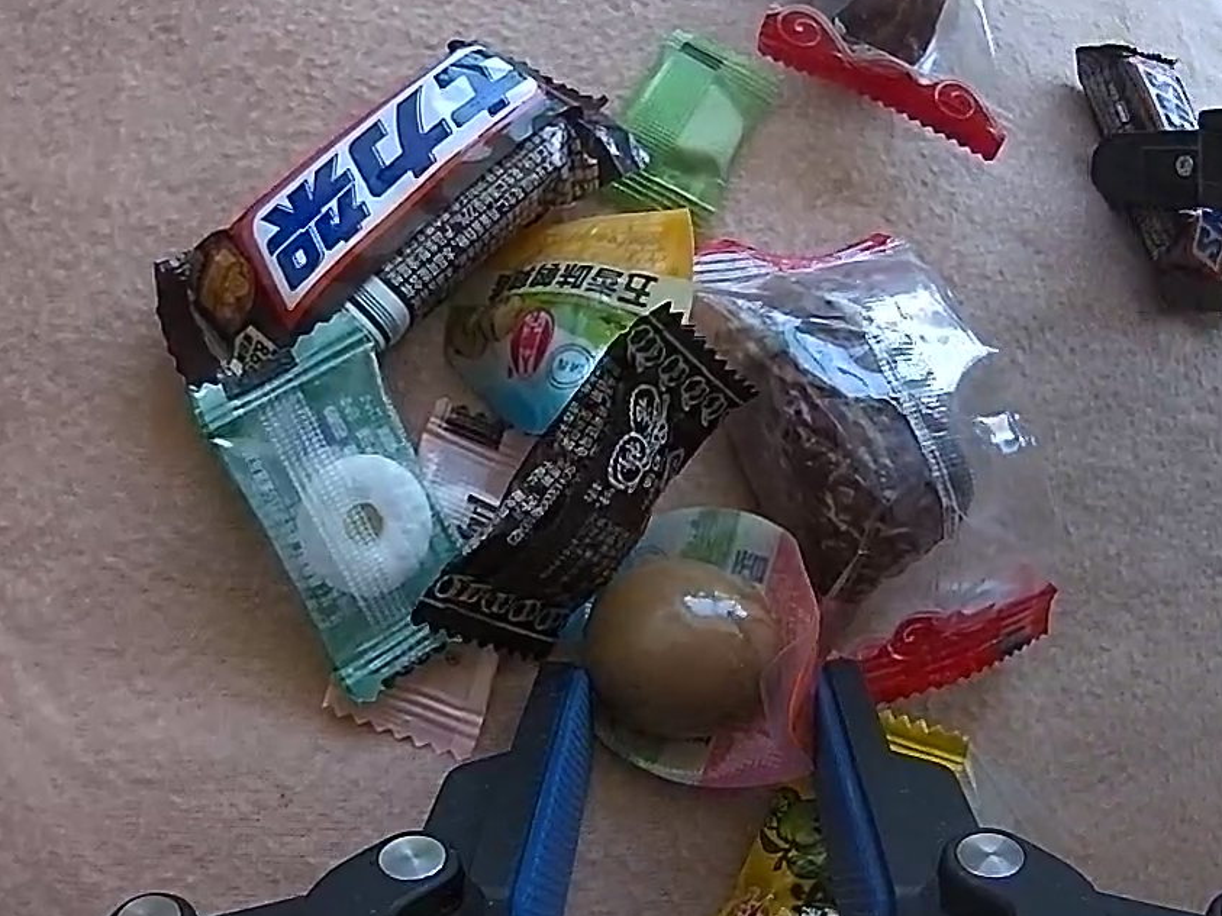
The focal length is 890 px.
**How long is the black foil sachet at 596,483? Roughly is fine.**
That's around 2 inches.

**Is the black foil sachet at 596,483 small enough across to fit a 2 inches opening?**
yes

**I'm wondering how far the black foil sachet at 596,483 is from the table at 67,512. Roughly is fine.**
3 inches or so.

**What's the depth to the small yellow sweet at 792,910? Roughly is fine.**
4 inches.

